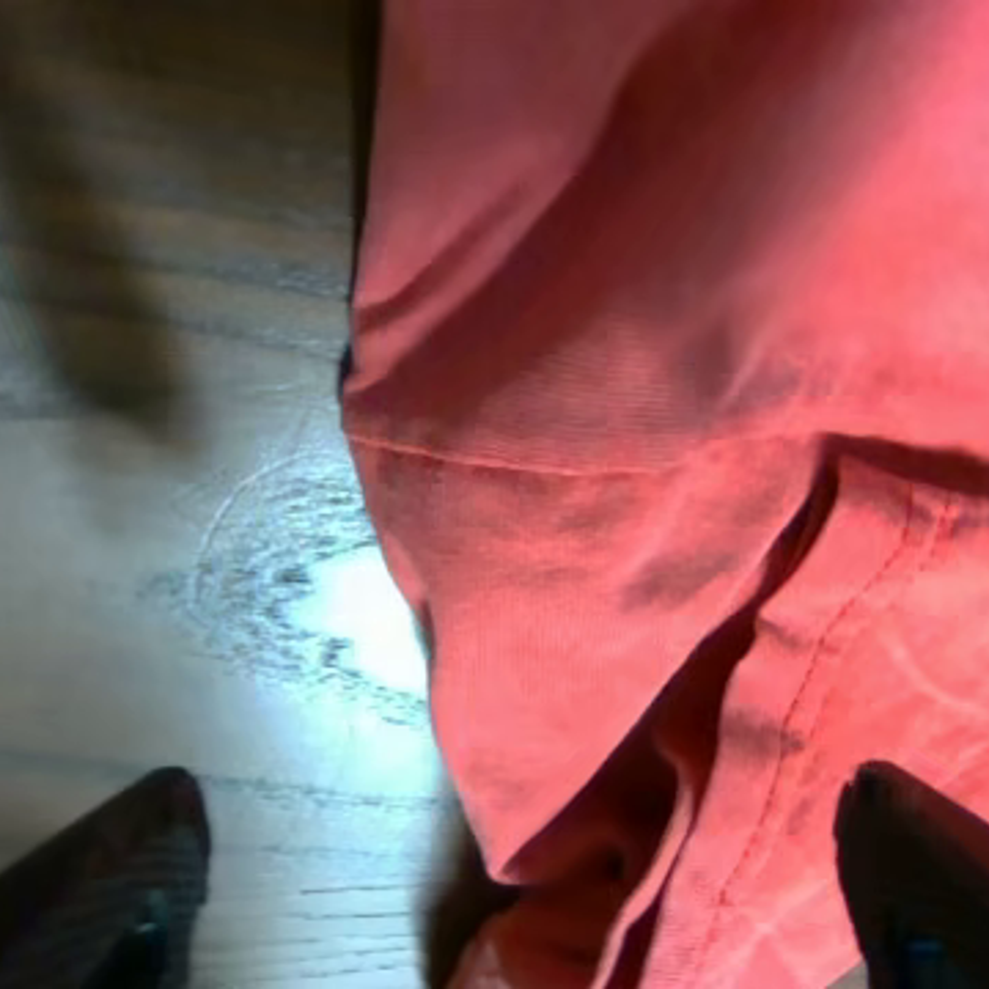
Query: If the end effector should aim straight at the red cloth near (869, 399), what in-plane move is needed?
Result: right 55 mm, then up 24 mm
Query: If I'm looking through this camera, how far away is the red cloth near (869, 399)?
Result: 140 mm
